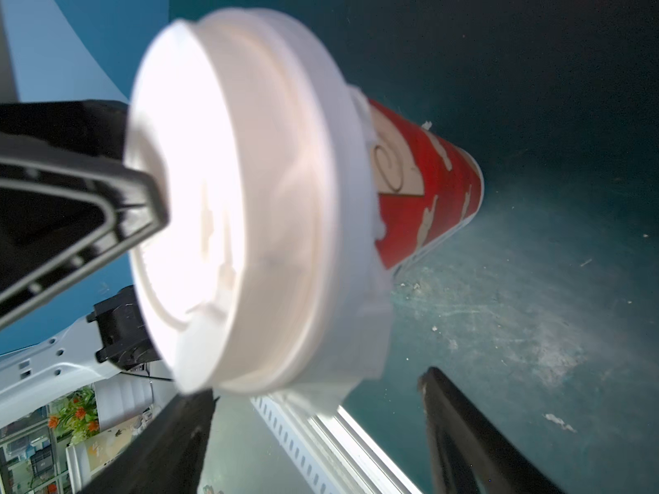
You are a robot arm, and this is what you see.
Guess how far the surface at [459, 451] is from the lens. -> The camera is 8.4 centimetres from the surface at [459, 451].
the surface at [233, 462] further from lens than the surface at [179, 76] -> yep
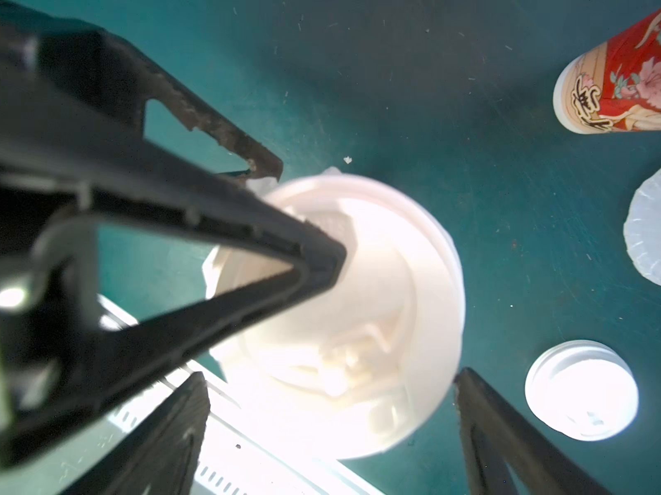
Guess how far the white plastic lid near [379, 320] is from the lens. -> The camera is 9.4 centimetres from the white plastic lid near [379, 320].
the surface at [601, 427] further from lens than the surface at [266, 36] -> yep
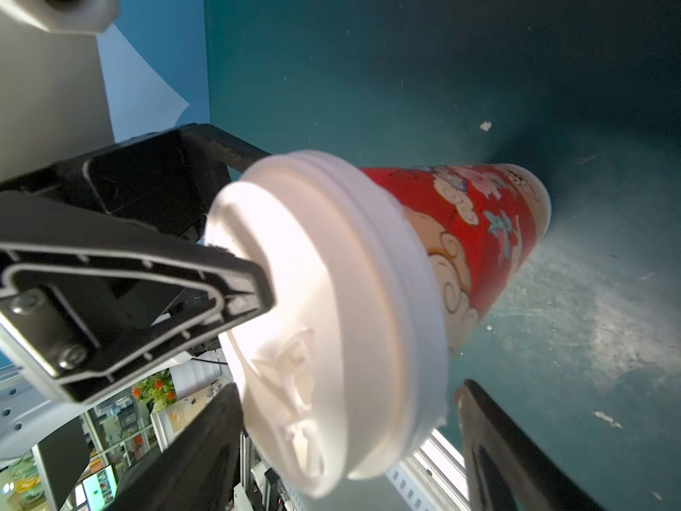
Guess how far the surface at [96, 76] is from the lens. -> The camera is 11.3 centimetres from the surface at [96, 76].
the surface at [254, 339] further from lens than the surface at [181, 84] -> nope
